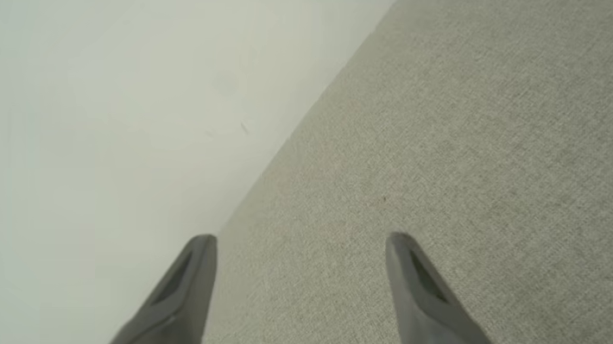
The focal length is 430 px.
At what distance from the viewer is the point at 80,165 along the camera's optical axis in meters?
0.563

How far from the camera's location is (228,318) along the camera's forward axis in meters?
0.319

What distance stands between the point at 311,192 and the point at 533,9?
0.581ft

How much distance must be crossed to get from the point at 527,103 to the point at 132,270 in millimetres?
629

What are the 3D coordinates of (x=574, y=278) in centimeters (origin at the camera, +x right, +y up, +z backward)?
(9.4, -3.7, -14.2)

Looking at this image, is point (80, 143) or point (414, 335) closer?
point (414, 335)

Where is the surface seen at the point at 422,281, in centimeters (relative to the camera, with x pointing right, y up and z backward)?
(2.5, -2.4, -9.1)

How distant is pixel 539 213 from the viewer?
164mm

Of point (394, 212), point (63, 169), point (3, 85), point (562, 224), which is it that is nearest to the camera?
point (562, 224)

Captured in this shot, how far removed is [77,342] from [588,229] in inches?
31.63

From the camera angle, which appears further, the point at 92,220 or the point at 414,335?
the point at 92,220

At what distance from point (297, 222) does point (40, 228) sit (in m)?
0.476

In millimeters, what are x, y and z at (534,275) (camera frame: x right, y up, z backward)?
(85, -39, -153)

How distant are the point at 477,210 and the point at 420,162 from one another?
0.051m

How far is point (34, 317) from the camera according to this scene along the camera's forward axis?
67.1 cm

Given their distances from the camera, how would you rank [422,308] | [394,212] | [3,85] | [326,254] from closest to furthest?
[422,308] < [394,212] < [326,254] < [3,85]

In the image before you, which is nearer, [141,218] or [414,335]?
[414,335]

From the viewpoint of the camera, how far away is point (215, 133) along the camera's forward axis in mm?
577

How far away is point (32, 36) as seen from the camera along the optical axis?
479 millimetres

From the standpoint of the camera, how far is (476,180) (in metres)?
0.194

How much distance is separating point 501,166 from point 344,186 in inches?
4.38

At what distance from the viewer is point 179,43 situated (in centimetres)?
51.4

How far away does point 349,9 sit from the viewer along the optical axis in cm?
53.0
